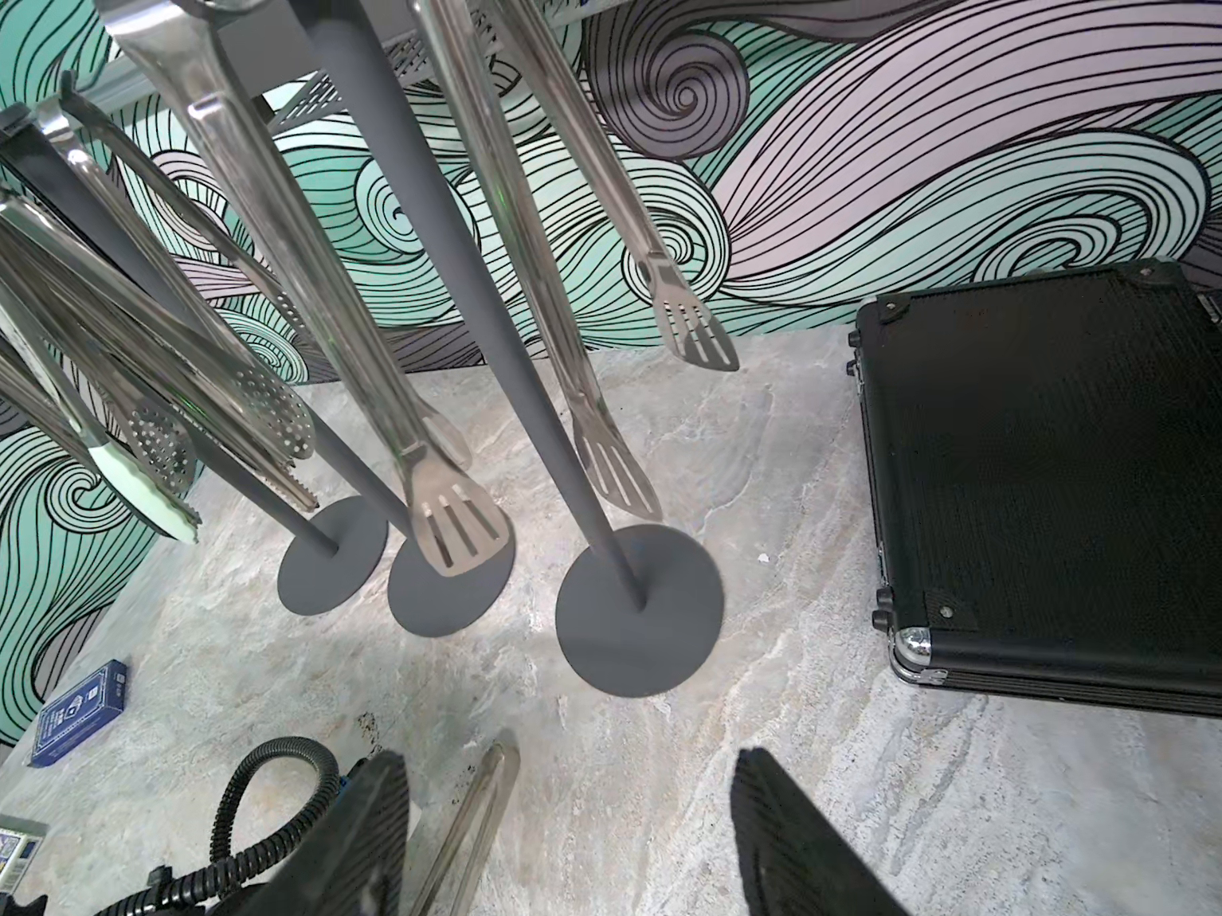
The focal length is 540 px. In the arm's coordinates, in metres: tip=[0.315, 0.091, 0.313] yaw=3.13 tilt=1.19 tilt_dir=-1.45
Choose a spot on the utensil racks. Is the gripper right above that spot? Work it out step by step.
Utensil racks: pixel (469, 290)
Where the gripper would land: (723, 908)
Error right in the image ≈ -0.042 m
Error up in the image ≈ 0.172 m
Image right, in the arm's axes = (cos(yaw), sin(yaw)) = (cos(3.13), sin(3.13)) = (-1.000, 0.012)
Image up, in the arm's axes = (-sin(yaw), cos(yaw)) = (-0.012, -1.000)
Move = error right · image right + error up · image up = -0.042 · (-1.000, 0.012) + 0.172 · (-0.012, -1.000) = (0.040, -0.173) m
Goal = tip + move = (0.315, 0.091) + (0.040, -0.173) = (0.355, -0.082) m
Distance to move = √(0.040² + (-0.173)²) = 0.178 m
Lined up (within 0.02 m)? 0.178 ≥ 0.02, so no
